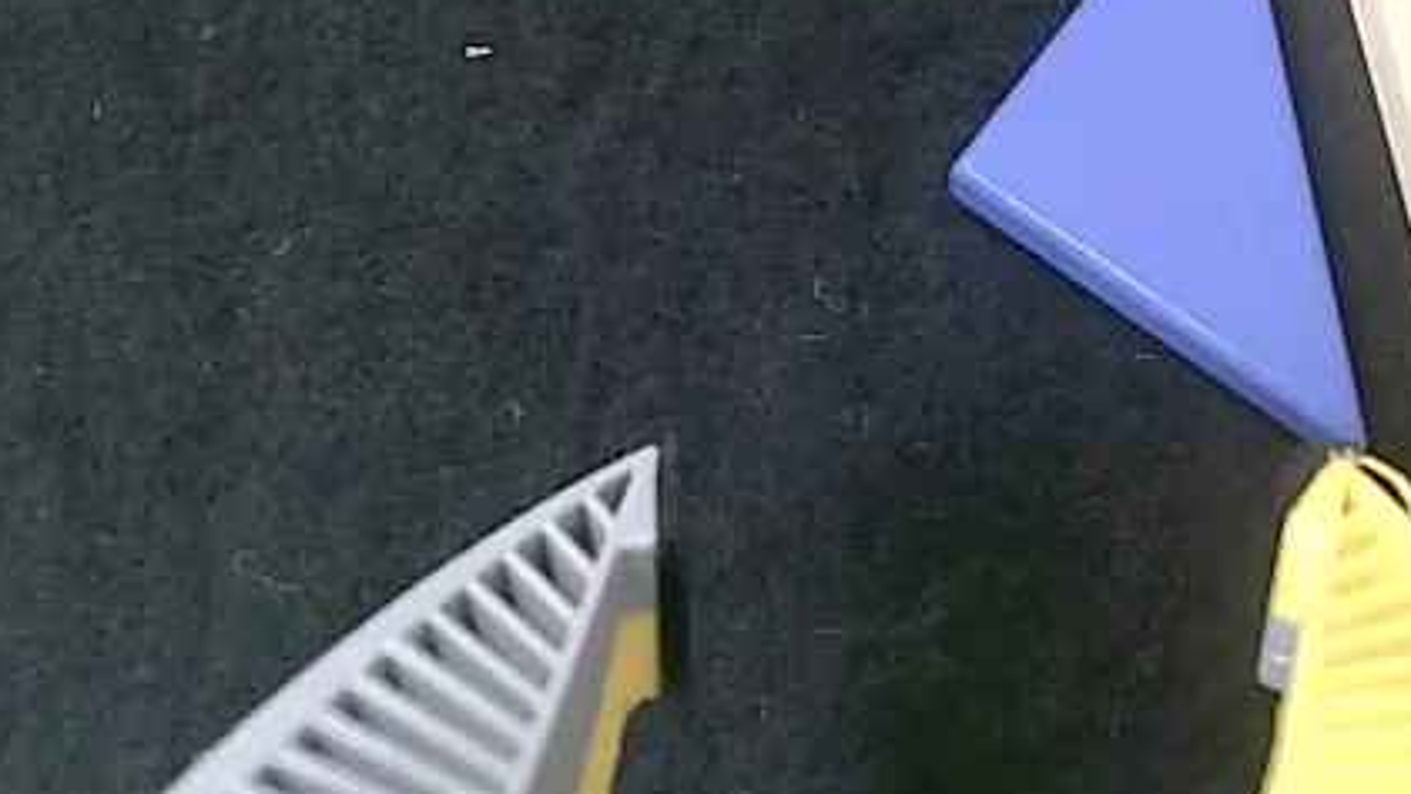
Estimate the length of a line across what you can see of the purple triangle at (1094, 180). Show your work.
Physical span ≈ 3.3 cm
Edge pixels: (967, 209), (1297, 135)
Span in pixels = √((1297 − 967)² + (209 − 135)²) = 338 px
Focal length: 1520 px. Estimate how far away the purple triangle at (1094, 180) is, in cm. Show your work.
Distance = focal length × physical span / span in pixels = 1520 × 3.3 / 338 = 14.8 cm
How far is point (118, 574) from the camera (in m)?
0.16
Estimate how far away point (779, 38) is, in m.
0.17
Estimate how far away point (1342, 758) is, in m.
0.10
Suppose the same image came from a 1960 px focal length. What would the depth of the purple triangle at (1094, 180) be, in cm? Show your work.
Distance = focal length × physical span / span in pixels = 1960 × 3.3 / 338 = 19.1 cm
